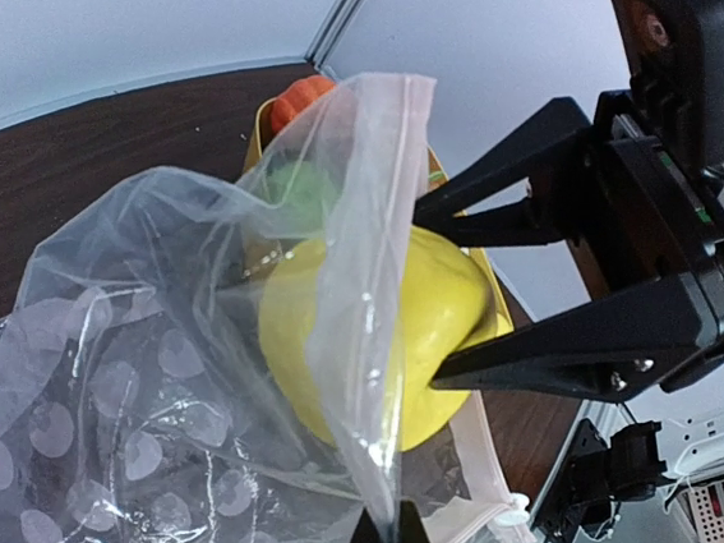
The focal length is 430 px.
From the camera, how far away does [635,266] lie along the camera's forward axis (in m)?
0.126

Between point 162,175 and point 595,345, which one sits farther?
point 162,175

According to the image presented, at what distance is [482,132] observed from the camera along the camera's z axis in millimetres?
596

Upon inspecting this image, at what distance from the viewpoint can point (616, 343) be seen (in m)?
0.092

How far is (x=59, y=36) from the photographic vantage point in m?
0.342

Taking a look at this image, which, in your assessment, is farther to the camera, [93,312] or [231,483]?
[93,312]

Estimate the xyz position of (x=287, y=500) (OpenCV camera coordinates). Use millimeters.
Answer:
(-50, 147, 248)

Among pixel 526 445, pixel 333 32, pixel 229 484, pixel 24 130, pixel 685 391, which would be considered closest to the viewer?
pixel 229 484

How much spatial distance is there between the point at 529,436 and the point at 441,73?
526 millimetres

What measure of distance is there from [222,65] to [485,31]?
381mm

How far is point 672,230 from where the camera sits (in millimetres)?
94

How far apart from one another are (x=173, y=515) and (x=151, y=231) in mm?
210

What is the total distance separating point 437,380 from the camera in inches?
4.58

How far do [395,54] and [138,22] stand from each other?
39.0cm

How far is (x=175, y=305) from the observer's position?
289 millimetres

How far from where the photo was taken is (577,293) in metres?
0.573

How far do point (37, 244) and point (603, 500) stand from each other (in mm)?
675

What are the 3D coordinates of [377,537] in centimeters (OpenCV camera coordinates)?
(0.2, 5.1, 7.2)

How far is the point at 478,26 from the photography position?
528 mm

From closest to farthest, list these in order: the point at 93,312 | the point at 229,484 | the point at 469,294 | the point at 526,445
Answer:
the point at 469,294, the point at 229,484, the point at 93,312, the point at 526,445

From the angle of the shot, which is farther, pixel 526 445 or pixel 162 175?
pixel 526 445

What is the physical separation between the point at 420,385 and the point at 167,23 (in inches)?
21.31

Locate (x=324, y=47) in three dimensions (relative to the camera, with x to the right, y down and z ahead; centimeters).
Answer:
(-6.8, -38.9, 68.0)
